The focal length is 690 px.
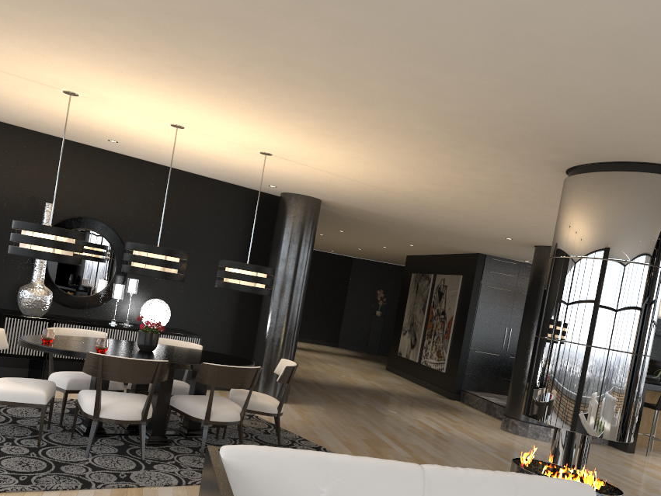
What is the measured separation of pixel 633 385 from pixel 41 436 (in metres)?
4.27

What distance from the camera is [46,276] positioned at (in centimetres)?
775

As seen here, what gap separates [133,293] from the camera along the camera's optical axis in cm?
810

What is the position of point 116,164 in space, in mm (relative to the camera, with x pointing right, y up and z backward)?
(-2504, 968, -8205)

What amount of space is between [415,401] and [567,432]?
6.68 metres

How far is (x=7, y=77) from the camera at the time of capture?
5.42 m

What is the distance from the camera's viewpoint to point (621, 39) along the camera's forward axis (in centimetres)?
284

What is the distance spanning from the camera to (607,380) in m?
4.45

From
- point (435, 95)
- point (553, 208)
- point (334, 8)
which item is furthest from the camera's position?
point (553, 208)

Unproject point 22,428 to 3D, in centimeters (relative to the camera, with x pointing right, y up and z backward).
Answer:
(-253, -148, -551)

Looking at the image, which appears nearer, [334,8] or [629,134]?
[334,8]

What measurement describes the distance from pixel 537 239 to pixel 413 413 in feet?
10.1

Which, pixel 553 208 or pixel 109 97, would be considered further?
pixel 553 208

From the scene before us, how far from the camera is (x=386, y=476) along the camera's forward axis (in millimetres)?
3074

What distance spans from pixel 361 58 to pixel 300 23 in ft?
1.42

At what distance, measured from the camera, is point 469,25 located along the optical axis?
2978mm

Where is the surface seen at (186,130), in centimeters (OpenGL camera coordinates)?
(-127, 102, -622)

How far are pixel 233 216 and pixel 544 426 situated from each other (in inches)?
204

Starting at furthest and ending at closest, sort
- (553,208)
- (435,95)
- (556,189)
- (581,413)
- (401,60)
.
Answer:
(553,208) → (556,189) → (581,413) → (435,95) → (401,60)

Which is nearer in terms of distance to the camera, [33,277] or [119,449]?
[119,449]

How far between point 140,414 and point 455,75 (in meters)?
3.42

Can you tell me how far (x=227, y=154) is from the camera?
7.06 metres

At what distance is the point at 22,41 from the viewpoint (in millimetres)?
4398
